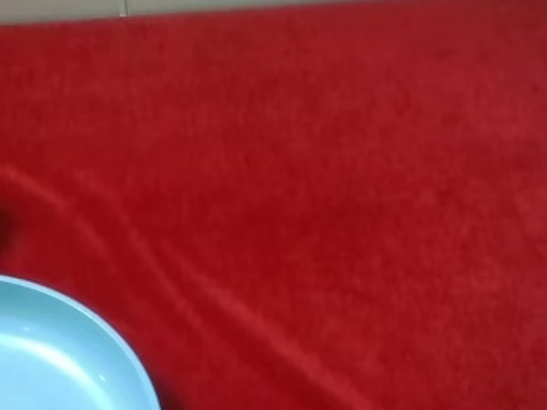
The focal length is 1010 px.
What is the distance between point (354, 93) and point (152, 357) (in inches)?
9.35

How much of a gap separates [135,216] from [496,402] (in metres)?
0.21

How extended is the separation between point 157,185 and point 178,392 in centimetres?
14.5

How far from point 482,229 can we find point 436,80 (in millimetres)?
133

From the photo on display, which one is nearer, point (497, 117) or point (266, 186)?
point (266, 186)

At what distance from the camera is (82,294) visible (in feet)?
1.64

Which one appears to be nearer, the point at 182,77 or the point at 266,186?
the point at 266,186

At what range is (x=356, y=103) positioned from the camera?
0.63 meters

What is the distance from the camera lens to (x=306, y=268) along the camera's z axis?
1.713 ft

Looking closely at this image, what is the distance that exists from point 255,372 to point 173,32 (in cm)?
28.7

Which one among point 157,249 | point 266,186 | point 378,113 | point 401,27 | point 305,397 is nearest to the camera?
point 305,397

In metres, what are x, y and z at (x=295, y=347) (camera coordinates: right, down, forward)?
(0.010, 0.068, 0.483)

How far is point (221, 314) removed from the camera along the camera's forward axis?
0.49 meters

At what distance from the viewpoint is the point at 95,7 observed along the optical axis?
2.288 ft

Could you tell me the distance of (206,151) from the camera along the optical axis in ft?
1.92

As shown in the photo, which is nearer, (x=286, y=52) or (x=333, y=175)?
(x=333, y=175)

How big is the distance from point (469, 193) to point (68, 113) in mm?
239

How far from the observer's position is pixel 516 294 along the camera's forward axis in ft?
1.70

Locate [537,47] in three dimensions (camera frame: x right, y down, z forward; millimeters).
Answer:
(167, -100, 676)

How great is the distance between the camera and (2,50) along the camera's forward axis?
2.143 ft

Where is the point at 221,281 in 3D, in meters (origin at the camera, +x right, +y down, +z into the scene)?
(-0.026, 0.039, 0.511)

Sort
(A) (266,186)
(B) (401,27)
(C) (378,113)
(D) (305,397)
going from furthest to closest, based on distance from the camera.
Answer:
(B) (401,27), (C) (378,113), (A) (266,186), (D) (305,397)

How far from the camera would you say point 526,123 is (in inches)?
24.32
